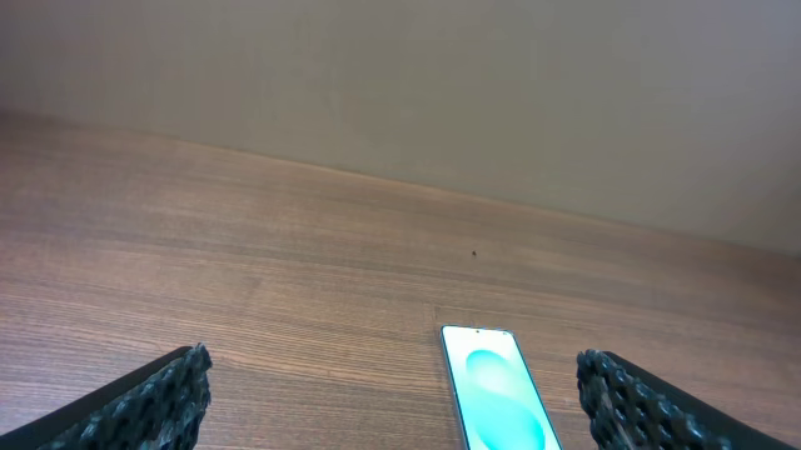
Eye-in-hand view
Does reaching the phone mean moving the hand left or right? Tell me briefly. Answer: The phone? right.
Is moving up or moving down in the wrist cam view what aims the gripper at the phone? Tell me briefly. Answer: Looks like down.
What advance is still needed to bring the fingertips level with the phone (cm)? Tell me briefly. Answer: 13.9 cm along the approach axis.
